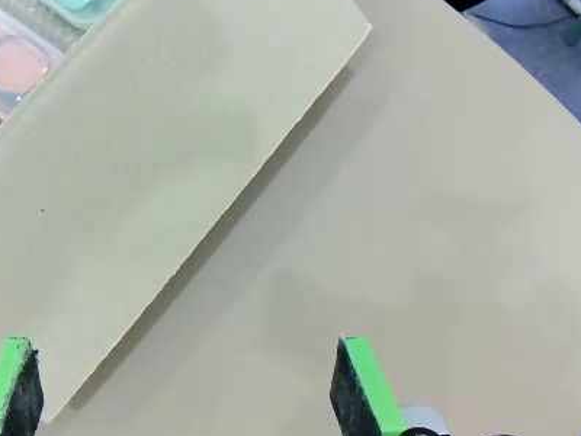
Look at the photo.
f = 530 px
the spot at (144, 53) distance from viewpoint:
263 millimeters
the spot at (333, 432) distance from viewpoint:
325 millimeters
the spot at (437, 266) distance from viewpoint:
359 millimeters
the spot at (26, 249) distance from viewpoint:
246 millimeters
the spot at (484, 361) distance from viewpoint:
352 millimeters
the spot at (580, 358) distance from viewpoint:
367 millimeters
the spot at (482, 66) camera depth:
400 millimeters
